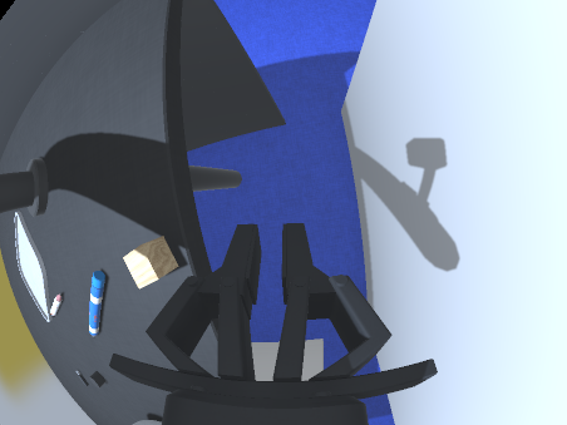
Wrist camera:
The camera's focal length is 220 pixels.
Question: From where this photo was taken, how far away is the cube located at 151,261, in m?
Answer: 0.141

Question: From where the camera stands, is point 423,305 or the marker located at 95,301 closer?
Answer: marker located at 95,301

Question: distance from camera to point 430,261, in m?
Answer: 0.320

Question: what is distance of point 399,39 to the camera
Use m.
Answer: 0.249

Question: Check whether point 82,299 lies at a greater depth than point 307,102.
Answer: no

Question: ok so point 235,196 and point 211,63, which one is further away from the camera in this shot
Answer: point 235,196

